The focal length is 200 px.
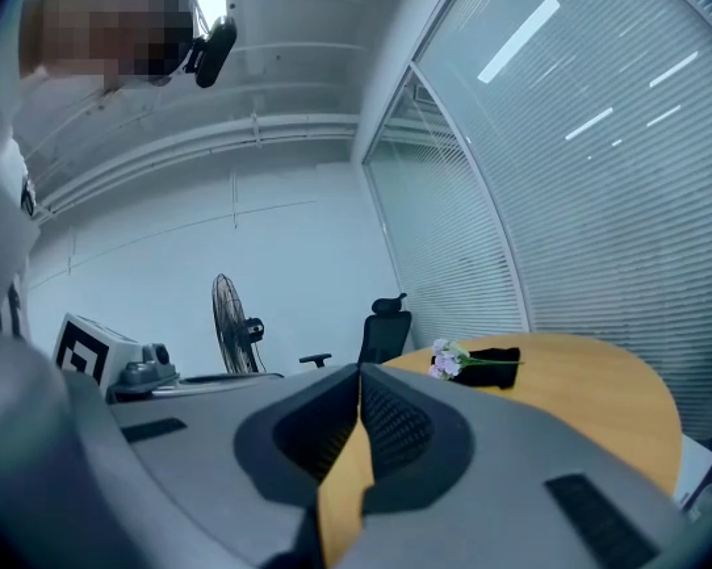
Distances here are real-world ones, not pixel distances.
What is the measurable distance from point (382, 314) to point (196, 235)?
1.94 m

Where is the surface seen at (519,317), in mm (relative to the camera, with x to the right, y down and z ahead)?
(735, 166, 733)

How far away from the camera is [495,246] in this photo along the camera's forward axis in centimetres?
78.1

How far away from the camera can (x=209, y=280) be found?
1.62m

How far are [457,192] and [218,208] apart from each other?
214.1 centimetres

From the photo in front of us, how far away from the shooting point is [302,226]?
186.7 cm

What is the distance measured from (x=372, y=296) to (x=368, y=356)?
0.60 m

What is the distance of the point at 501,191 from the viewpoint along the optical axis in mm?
679

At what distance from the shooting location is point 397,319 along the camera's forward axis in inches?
54.92

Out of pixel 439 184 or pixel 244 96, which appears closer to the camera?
pixel 439 184

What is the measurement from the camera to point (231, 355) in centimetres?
114.7

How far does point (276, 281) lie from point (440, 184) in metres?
1.54

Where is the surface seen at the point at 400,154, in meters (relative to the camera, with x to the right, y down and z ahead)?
(0.331, -0.982, 1.277)

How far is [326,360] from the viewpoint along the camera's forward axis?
1.75m

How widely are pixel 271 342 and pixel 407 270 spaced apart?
4.440 feet

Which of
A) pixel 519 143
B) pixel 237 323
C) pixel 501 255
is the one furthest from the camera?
pixel 237 323

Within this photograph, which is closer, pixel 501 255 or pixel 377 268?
pixel 501 255

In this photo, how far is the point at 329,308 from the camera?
1.81 metres

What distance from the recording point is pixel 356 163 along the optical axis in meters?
1.96

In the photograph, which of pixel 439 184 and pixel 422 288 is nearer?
pixel 439 184

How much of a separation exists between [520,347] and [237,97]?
10.484 feet

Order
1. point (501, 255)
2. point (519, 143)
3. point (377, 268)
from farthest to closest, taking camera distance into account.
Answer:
1. point (377, 268)
2. point (501, 255)
3. point (519, 143)

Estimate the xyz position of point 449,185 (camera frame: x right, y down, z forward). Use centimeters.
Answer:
(52.3, -54.1, 94.1)
